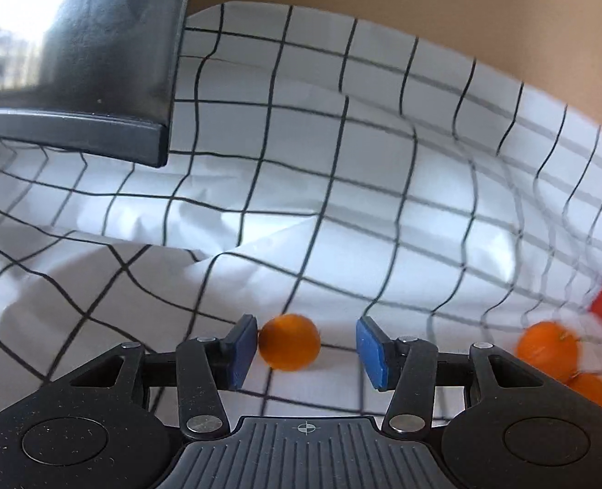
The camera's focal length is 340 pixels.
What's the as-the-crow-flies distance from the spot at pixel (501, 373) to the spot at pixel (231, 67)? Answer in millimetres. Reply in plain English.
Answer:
The segment joining the spot at pixel (501, 373) and the spot at pixel (231, 67) has a length of 221 millimeters.
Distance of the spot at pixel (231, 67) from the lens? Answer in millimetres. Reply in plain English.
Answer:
The spot at pixel (231, 67) has a depth from the camera of 203 millimeters.
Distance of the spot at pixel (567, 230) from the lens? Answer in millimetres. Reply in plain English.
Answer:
The spot at pixel (567, 230) is at a depth of 246 millimeters.
